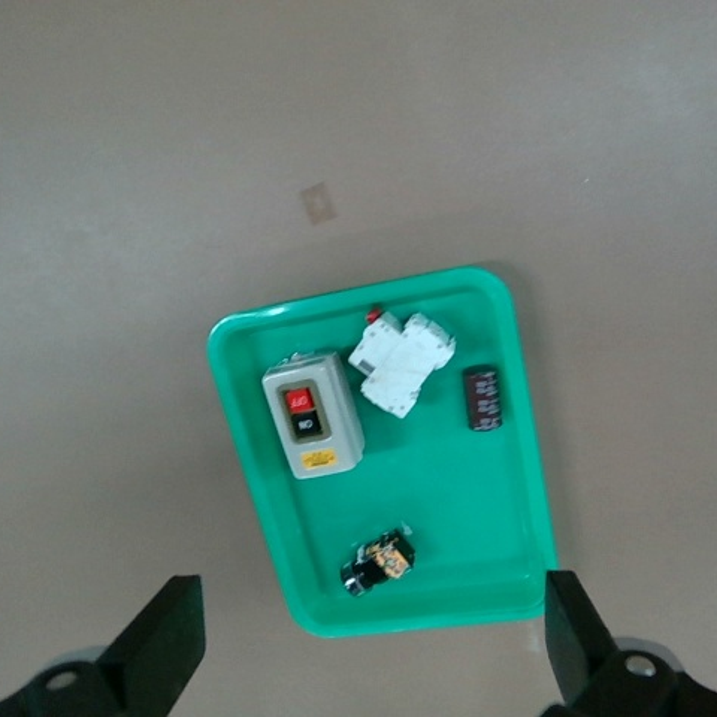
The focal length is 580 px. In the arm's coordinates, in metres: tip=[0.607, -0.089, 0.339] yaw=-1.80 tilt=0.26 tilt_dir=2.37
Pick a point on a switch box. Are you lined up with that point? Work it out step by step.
Switch box: pixel (309, 418)
Going straight down, the gripper lands at: (455, 315)
Error right in the image ≈ -0.117 m
Error up in the image ≈ -0.077 m
Image right, in the arm's axes = (cos(yaw), sin(yaw)) = (cos(-1.80), sin(-1.80)) = (-0.227, -0.974)
Image up, in the arm's axes = (-sin(yaw), cos(yaw)) = (0.974, -0.227)
Move = error right × image right + error up × image up = -0.117 × (-0.227, -0.974) + (-0.077) × (0.974, -0.227) = (-0.048, 0.131) m
Target = tip + move = (0.607, -0.089) + (-0.048, 0.131) = (0.559, 0.042) m
Length of the move = √((-0.048)² + 0.131²) = 0.140 m
Lined up (within 0.02 m)? 0.140 ≥ 0.02, so no
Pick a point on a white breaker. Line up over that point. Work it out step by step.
White breaker: pixel (402, 363)
Going straight down, the gripper lands at: (455, 315)
Error right in the image ≈ -0.041 m
Error up in the image ≈ -0.033 m
Image right, in the arm's axes = (cos(yaw), sin(yaw)) = (cos(-1.80), sin(-1.80)) = (-0.227, -0.974)
Image up, in the arm's axes = (-sin(yaw), cos(yaw)) = (0.974, -0.227)
Move = error right × image right + error up × image up = -0.041 × (-0.227, -0.974) + (-0.033) × (0.974, -0.227) = (-0.023, 0.047) m
Target = tip + move = (0.607, -0.089) + (-0.023, 0.047) = (0.584, -0.042) m
Length of the move = √((-0.023)² + 0.047²) = 0.052 m
Lined up before the move (within 0.02 m)? 0.052 ≥ 0.02, so no
